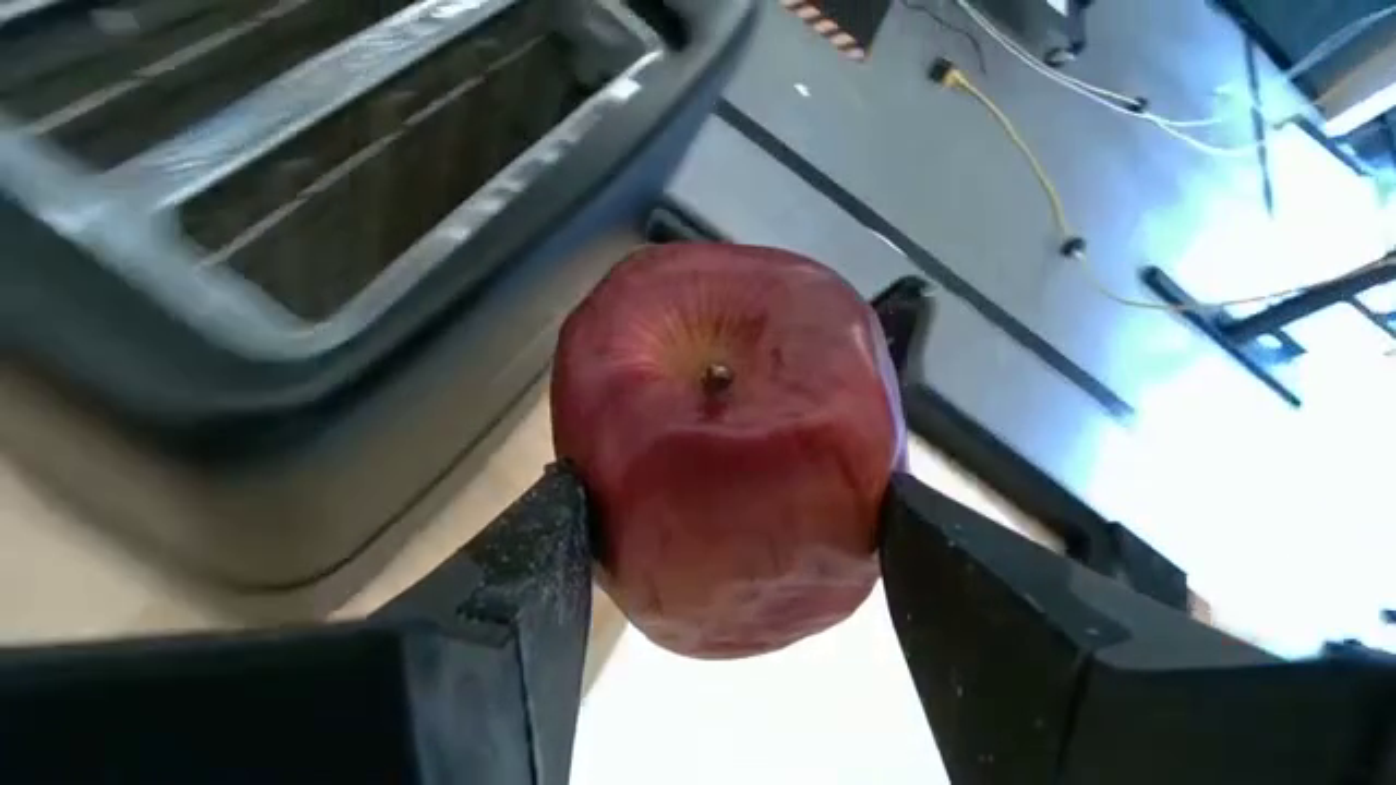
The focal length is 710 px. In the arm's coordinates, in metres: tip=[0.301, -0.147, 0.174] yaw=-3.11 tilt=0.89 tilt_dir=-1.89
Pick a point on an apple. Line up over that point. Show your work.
Apple: pixel (725, 448)
Spot straight below the gripper: (763, 513)
Offset right in the picture ≈ -0.014 m
Offset up in the picture ≈ 0.003 m
Picture right, in the arm's axes = (cos(yaw), sin(yaw)) = (cos(-3.11), sin(-3.11)) = (-1.000, -0.032)
Picture up, in the arm's axes = (-sin(yaw), cos(yaw)) = (0.032, -1.000)
Move = offset right * picture right + offset up * picture up = -0.014 * (-1.000, -0.032) + 0.003 * (0.032, -1.000) = (0.014, -0.003) m
Target = tip + move = (0.301, -0.147) + (0.014, -0.003) = (0.315, -0.150) m
Distance to move = sqrt(0.014^2 + (-0.003)^2) = 0.014 m
Lined up already (within 0.02 m)? 0.014 < 0.02, so yes
